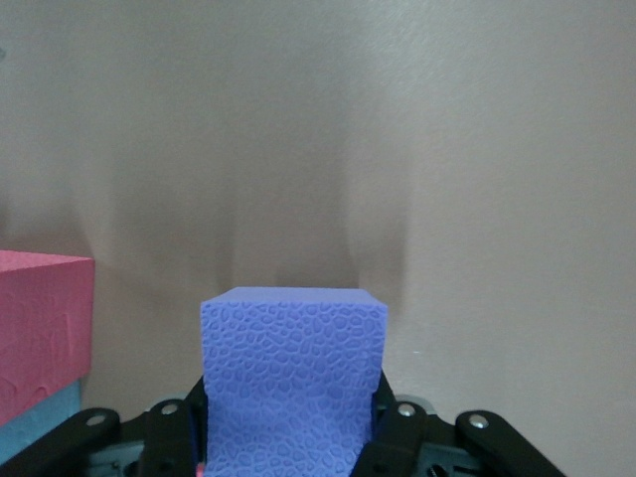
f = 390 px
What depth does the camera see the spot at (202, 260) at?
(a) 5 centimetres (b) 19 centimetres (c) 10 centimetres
(b)
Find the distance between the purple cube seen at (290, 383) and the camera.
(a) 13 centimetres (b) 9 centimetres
(a)
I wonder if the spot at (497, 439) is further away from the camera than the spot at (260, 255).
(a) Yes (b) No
(b)
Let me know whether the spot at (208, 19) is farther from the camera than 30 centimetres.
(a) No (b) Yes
(a)
